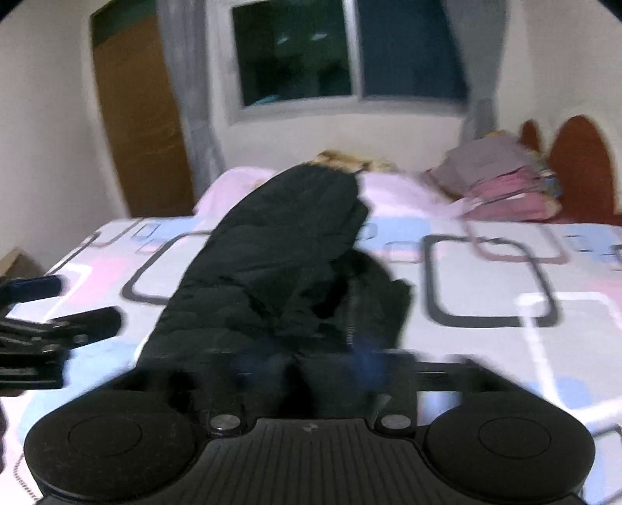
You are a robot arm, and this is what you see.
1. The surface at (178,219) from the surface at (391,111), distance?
A straight line from the surface at (178,219) to the surface at (391,111) would be 1.52 m long.
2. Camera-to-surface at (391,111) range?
The z-distance from the camera to the surface at (391,111) is 1.62 m.
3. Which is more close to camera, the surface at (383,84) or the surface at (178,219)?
Between the surface at (383,84) and the surface at (178,219), the lens is nearest to the surface at (178,219).
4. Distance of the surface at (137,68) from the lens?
The distance between the lens and the surface at (137,68) is 1.45 m.
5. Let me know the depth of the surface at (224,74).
The z-distance from the camera to the surface at (224,74) is 1.56 m.
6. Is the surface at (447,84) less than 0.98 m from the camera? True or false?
False
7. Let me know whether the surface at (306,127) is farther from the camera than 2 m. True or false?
False
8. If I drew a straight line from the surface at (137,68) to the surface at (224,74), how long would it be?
From the surface at (137,68) to the surface at (224,74) it is 0.74 m.
